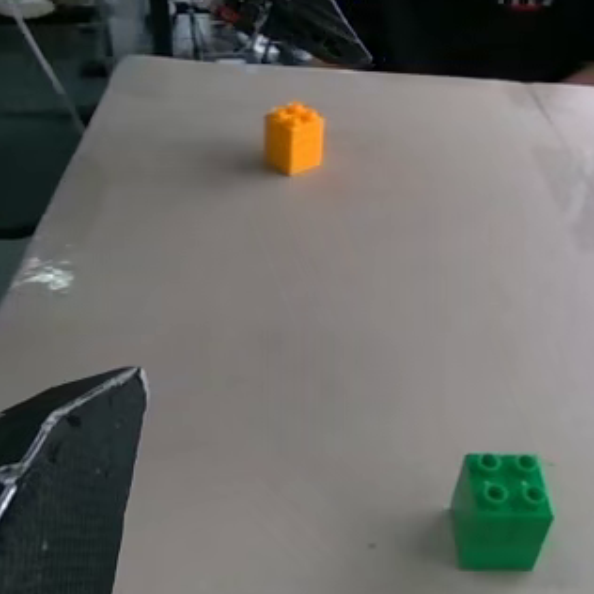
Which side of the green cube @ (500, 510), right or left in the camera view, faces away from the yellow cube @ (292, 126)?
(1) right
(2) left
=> 1
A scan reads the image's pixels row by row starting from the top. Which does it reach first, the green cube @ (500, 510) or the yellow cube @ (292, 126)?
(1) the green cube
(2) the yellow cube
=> 2
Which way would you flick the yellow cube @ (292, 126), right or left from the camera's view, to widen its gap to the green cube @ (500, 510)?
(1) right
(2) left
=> 2
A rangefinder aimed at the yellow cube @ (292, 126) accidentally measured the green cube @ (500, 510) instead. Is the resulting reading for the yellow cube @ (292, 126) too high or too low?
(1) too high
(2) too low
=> 2
